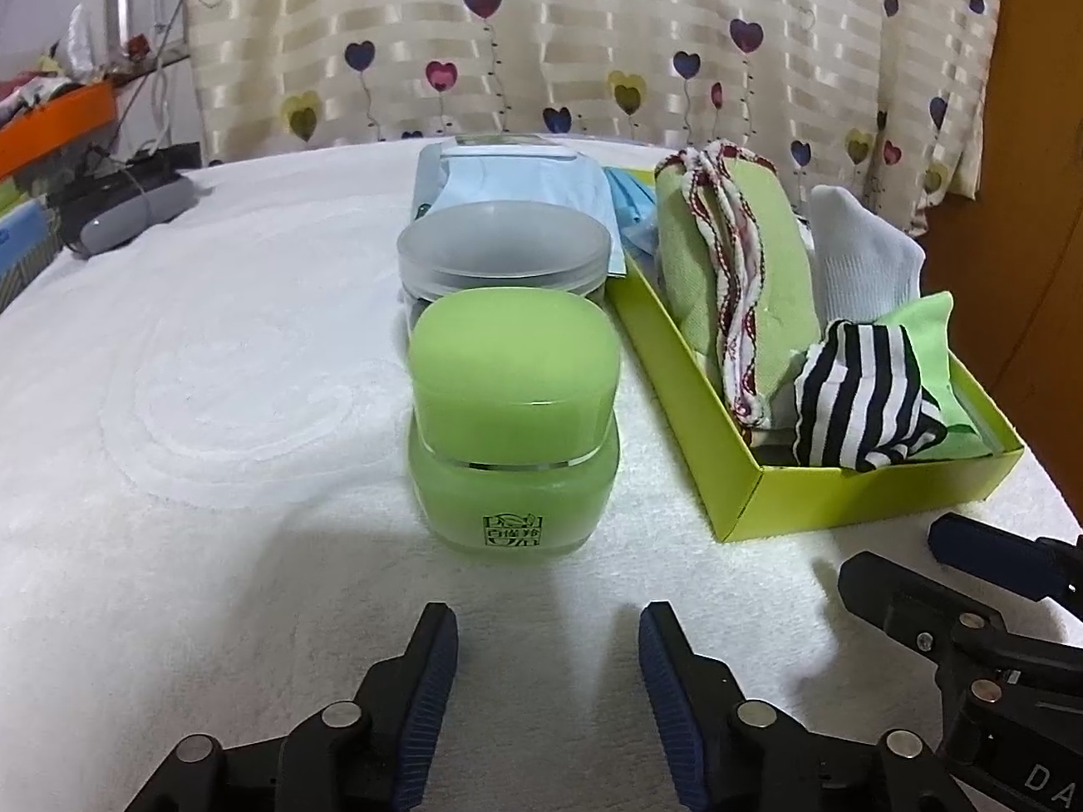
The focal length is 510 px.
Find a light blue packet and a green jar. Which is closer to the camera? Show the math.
Light blue packet: at (512, 176), depth: about 19.1 cm
Green jar: at (512, 416), depth: about 10.1 cm
Depths: 10.1 < 19.1
Closer to the camera: green jar
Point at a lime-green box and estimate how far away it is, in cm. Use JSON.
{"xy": [863, 500], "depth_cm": 14.5}
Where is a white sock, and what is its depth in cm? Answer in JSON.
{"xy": [863, 259], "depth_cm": 16.9}
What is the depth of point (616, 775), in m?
0.105
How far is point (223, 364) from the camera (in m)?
0.194
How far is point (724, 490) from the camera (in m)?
0.145
